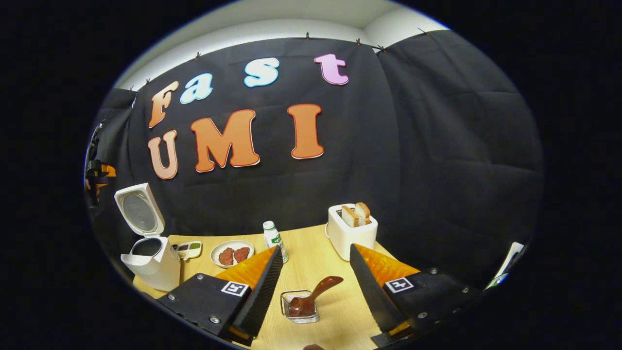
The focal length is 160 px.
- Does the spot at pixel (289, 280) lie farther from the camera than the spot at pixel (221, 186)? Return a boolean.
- false
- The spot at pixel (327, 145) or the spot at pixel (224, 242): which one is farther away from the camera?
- the spot at pixel (327, 145)
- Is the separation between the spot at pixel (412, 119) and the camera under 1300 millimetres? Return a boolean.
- true
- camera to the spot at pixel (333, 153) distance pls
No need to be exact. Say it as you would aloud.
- seven hundred seventy-eight millimetres
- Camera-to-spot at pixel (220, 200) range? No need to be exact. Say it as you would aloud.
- seven hundred eight millimetres
